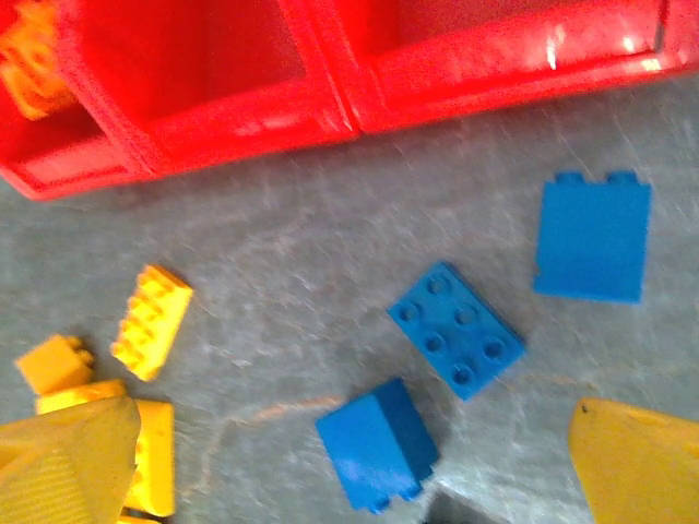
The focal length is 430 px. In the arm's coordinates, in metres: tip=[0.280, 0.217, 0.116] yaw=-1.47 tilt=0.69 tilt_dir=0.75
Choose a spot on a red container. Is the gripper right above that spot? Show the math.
Red container: pixel (198, 84)
Going straight down, the gripper lands at: (448, 363)
Offset right in the picture ≈ -0.146 m
Offset up in the picture ≈ 0.148 m
Picture right, in the arm's axes = (cos(yaw), sin(yaw)) = (cos(-1.47), sin(-1.47)) = (0.101, -0.995)
Picture up, in the arm's axes = (-sin(yaw), cos(yaw)) = (0.995, 0.101)
Move = offset right × picture right + offset up × picture up = -0.146 × (0.101, -0.995) + 0.148 × (0.995, 0.101) = (0.133, 0.160) m
Target = tip + move = (0.280, 0.217) + (0.133, 0.160) = (0.413, 0.377) m
Distance to move = √(0.133² + 0.160²) = 0.208 m
Lined up (within 0.02 m)? 0.208 ≥ 0.02, so no
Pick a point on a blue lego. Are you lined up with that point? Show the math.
Blue lego: pixel (382, 450)
Going straight down, the gripper lands at: (448, 363)
Offset right in the picture ≈ -0.024 m
Offset up in the picture ≈ -0.034 m
Picture right, in the arm's axes = (cos(yaw), sin(yaw)) = (cos(-1.47), sin(-1.47)) = (0.101, -0.995)
Picture up, in the arm's axes = (-sin(yaw), cos(yaw)) = (0.995, 0.101)
Move = offset right × picture right + offset up × picture up = -0.024 × (0.101, -0.995) + (-0.034) × (0.995, 0.101) = (-0.036, 0.020) m
Target = tip + move = (0.280, 0.217) + (-0.036, 0.020) = (0.244, 0.237) m
Distance to move = √((-0.036)² + 0.020²) = 0.041 m
Lined up (within 0.02 m)? 0.041 ≥ 0.02, so no
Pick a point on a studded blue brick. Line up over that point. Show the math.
Studded blue brick: pixel (591, 255)
Going straight down, the gripper lands at: (448, 363)
Offset right in the picture ≈ 0.050 m
Offset up in the picture ≈ 0.039 m
Picture right, in the arm's axes = (cos(yaw), sin(yaw)) = (cos(-1.47), sin(-1.47)) = (0.101, -0.995)
Picture up, in the arm's axes = (-sin(yaw), cos(yaw)) = (0.995, 0.101)
Move = offset right × picture right + offset up × picture up = 0.050 × (0.101, -0.995) + 0.039 × (0.995, 0.101) = (0.044, -0.046) m
Target = tip + move = (0.280, 0.217) + (0.044, -0.046) = (0.324, 0.171) m
Distance to move = √(0.044² + (-0.046)²) = 0.064 m
Already lined up (within 0.02 m)? 0.064 ≥ 0.02, so no
